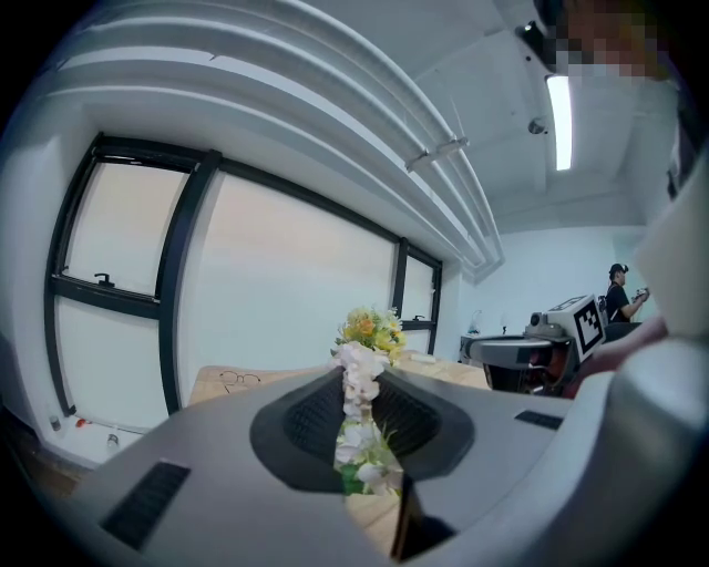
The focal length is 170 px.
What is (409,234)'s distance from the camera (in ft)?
5.045

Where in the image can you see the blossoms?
(358, 422)

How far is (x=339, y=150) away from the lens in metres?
0.868

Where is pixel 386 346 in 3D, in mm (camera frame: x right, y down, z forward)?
(63, 125, 320)

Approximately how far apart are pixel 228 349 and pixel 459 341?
2.603 metres

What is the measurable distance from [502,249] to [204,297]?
3.212 m

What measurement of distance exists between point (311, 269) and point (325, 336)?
0.489m

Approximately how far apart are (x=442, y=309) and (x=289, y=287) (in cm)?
193.7

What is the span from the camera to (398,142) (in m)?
0.780

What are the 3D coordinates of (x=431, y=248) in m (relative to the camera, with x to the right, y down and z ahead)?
(0.889, -0.411, 1.805)

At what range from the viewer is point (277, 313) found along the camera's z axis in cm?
97.4

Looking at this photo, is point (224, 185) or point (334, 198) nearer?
point (224, 185)

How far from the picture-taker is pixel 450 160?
2.707ft

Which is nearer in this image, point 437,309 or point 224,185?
point 224,185

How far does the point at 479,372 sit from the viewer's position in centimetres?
79.2

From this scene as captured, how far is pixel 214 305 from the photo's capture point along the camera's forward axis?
2.475 feet

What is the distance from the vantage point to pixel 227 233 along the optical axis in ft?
2.613

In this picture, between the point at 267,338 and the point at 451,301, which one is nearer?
the point at 267,338
